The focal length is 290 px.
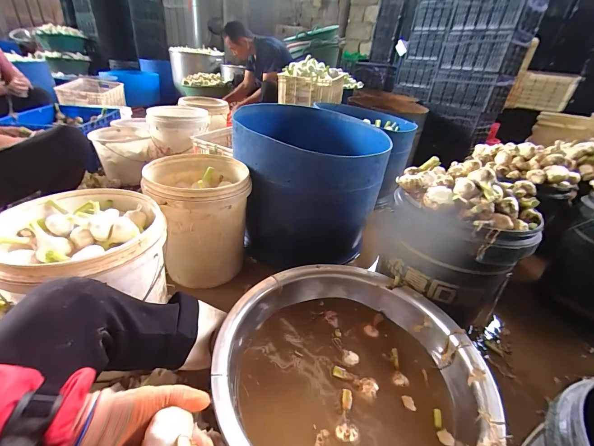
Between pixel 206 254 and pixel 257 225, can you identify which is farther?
pixel 257 225

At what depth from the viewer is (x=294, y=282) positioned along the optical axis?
0.84 metres

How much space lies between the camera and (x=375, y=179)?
3.363 feet

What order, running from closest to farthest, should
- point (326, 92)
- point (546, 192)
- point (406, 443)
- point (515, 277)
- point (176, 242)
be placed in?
point (406, 443) < point (176, 242) < point (546, 192) < point (515, 277) < point (326, 92)

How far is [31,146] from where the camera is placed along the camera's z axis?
3.104 ft

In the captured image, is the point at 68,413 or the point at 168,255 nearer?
the point at 68,413

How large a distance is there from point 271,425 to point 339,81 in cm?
212.4

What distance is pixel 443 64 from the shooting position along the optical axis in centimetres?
229.3

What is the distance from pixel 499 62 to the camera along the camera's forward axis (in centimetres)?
196.9

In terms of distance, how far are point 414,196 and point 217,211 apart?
563 millimetres

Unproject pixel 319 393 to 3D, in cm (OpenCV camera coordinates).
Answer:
(4.9, 37.6, 63.3)

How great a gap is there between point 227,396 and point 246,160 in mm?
719

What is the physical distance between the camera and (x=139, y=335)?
510 millimetres

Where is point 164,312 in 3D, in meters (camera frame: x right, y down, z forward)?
(-0.264, 0.179, 0.575)

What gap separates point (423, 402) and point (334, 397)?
199mm

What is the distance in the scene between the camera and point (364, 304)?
85.2cm

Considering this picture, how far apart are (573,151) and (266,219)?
4.516 ft

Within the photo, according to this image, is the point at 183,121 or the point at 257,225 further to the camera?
the point at 183,121

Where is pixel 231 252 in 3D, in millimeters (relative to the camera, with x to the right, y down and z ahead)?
(-222, 99, 974)

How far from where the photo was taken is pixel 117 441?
0.31 meters

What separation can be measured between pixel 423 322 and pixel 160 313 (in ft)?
2.10

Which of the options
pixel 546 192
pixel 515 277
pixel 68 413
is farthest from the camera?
pixel 515 277

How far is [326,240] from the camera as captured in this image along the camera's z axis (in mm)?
1178
